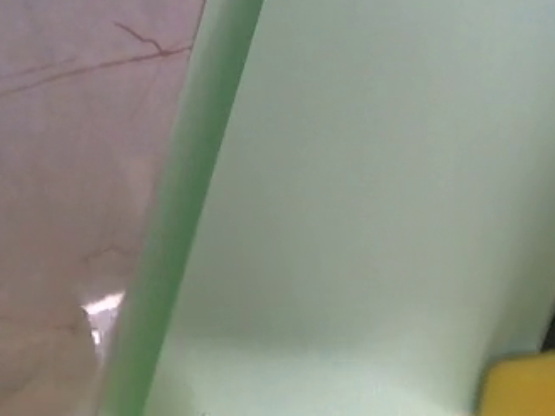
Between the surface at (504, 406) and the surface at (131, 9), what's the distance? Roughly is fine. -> 4 inches
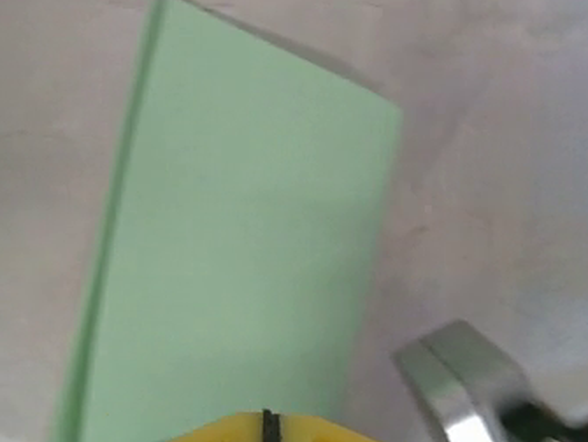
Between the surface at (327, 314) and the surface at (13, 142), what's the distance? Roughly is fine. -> 4 inches
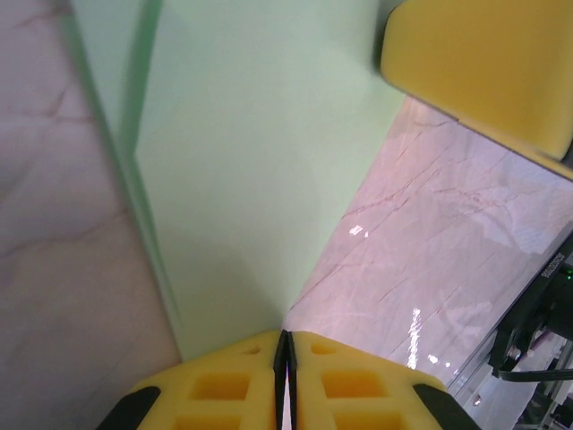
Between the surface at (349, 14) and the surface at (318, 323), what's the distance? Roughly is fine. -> 3 inches
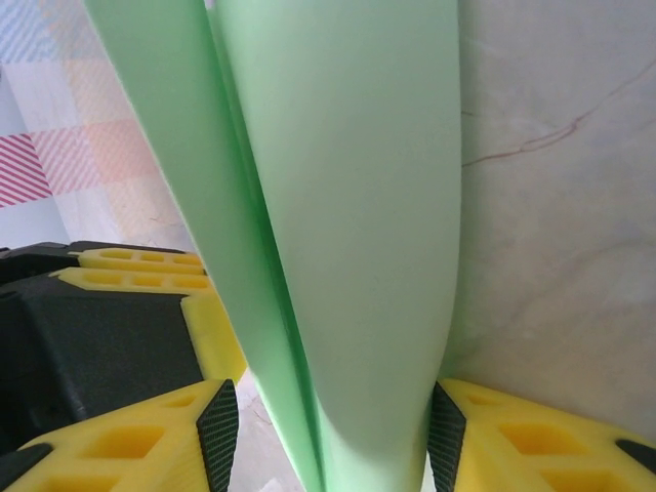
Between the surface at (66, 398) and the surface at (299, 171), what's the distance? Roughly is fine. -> 3 inches
